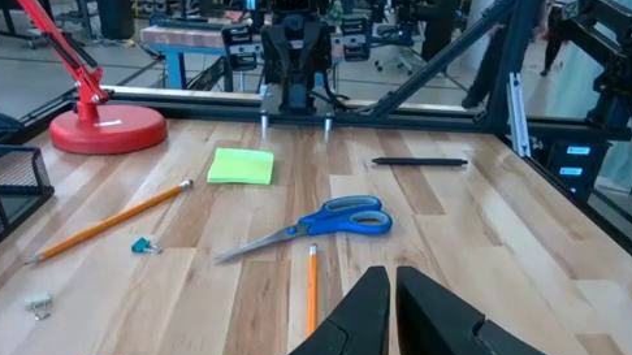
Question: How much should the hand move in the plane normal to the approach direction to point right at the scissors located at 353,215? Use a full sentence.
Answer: The sideways and vertical offset from the gripper's axis to the scissors located at 353,215 is 2 centimeters to the left and 10 centimeters down.

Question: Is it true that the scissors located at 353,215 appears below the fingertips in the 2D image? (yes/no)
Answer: No.

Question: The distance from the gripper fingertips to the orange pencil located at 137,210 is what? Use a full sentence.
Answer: The separation between the fingertips and the orange pencil located at 137,210 measures 40 centimeters.

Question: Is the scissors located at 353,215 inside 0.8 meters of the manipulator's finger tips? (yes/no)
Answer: yes

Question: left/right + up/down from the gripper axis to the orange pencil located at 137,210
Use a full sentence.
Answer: To center the orange pencil located at 137,210 on the tool axis, the gripper moves 24 centimeters to the left and 9 centimeters down.

